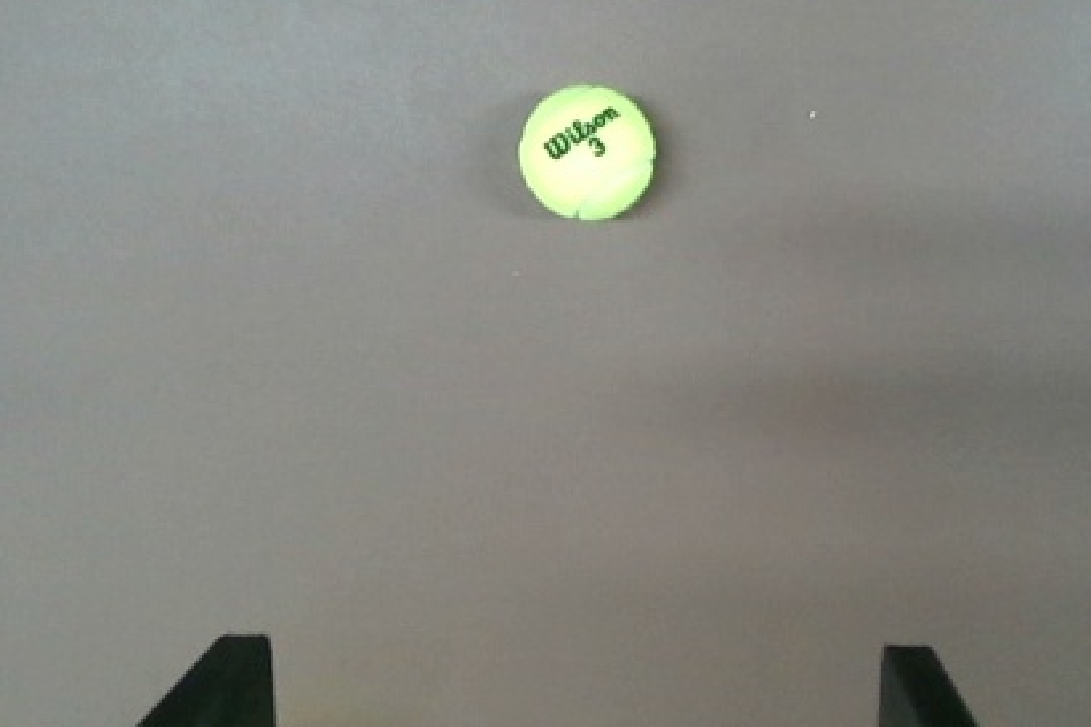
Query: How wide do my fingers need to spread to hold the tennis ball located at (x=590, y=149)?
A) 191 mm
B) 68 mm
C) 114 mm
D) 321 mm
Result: B)
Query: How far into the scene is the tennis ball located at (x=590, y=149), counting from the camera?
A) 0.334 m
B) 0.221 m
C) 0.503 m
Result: C)
